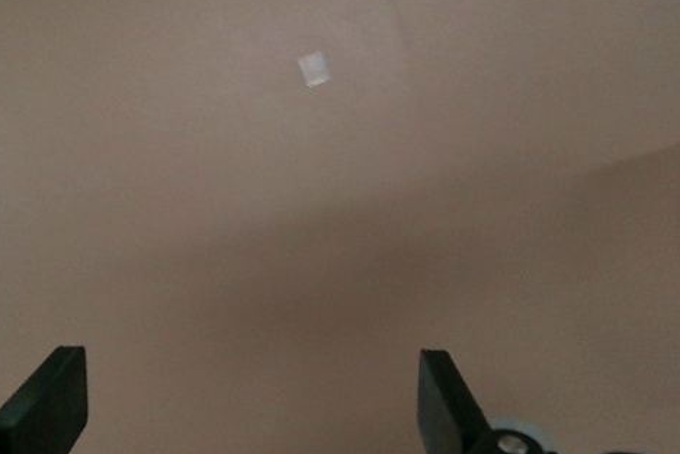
[request] teleop check: sideways distance from claw to the small pale scrap at x=316, y=67 in cm? Tell me briefly.
[reply] Roughly 3.5 cm right for the small pale scrap at x=316, y=67.
[request] Going 70 cm along the direction the fingers point: short of the small pale scrap at x=316, y=67 still?
[reply] no
[request] In the camera on the hand, the small pale scrap at x=316, y=67 is how much up or down from the gripper center line in cm? Tell me briefly.
[reply] Go 10.7 cm up.
